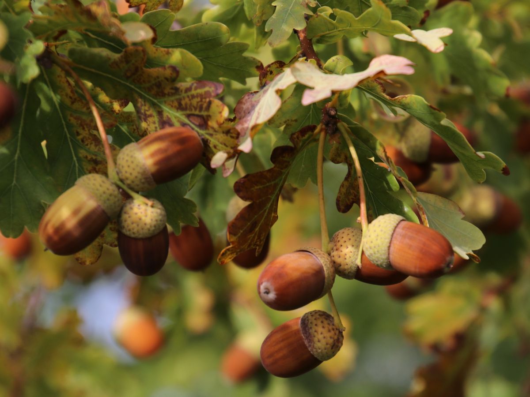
- What is the true 3D distance from the green acorn at (80, 215) to the brown spotted leaf at (162, 99)? Use a full sentence.
- The distance separating the green acorn at (80, 215) and the brown spotted leaf at (162, 99) is roughly 60 mm.
- Give the true size of the green acorn at (80, 215) along its longest axis. Use a full sentence.
- The real-world length of the green acorn at (80, 215) comes to approximately 30 mm.
- In the real world, how long is the acorn at (407, 248)? Use a full sentence.
- Taking its longest dimension, the acorn at (407, 248) measures about 30 mm.
- How far into the scene is the acorn at (407, 248), counting from the camera? Use a full sentence.
- The range from the camera to the acorn at (407, 248) is 350 mm.
- Please determine how far apart the acorn at (407, 248) and the textured acorn cap at (380, 239) are. Use a full sentence.
- The textured acorn cap at (380, 239) lies at a distance from the acorn at (407, 248) of about 10 mm.
- Length of the textured acorn cap at (380, 239)? Use a full sentence.
- The real-world length of the textured acorn cap at (380, 239) comes to approximately 17 mm.
- How wide is the acorn at (407, 248) from the gripper's point of view? Use a full sentence.
- A gripper closing on the acorn at (407, 248) needs an opening of about 17 mm.
- need width of the green acorn at (80, 215)
Use a full sentence.
- The span of the green acorn at (80, 215) from edge to edge is 18 mm.
